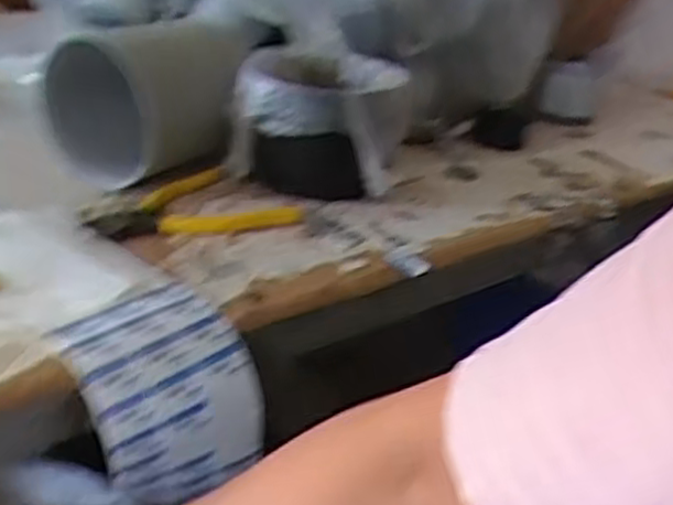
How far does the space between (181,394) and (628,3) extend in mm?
1005

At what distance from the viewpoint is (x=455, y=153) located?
0.88m

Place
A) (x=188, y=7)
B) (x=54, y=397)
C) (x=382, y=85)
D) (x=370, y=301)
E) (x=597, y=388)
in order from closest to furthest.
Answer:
(x=597, y=388) < (x=54, y=397) < (x=370, y=301) < (x=382, y=85) < (x=188, y=7)

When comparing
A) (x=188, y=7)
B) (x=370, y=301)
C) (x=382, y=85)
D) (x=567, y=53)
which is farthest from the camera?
(x=567, y=53)

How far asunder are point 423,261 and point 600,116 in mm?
540

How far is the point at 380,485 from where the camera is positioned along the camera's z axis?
1.321 feet

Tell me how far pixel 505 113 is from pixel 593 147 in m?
0.12

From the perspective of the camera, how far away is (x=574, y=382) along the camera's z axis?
291mm

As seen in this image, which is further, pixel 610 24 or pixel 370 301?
pixel 610 24

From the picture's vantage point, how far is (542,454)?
303mm

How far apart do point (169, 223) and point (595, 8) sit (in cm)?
76.9

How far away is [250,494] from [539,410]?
0.620 ft

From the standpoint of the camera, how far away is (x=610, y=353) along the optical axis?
0.27m

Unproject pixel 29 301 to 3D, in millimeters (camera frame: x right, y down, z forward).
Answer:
(-208, 33, 551)

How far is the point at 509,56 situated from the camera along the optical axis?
97.9cm

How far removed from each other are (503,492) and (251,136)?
1.528 ft

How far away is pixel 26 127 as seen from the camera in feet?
2.86

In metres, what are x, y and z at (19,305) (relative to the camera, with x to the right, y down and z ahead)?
(-0.213, 0.036, 0.544)

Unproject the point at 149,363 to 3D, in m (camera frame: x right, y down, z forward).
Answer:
(-0.119, 0.070, 0.516)

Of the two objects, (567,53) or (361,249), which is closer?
(361,249)

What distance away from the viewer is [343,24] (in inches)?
32.31

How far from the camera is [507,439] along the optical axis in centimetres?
32.1

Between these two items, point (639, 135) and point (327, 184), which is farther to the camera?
point (639, 135)
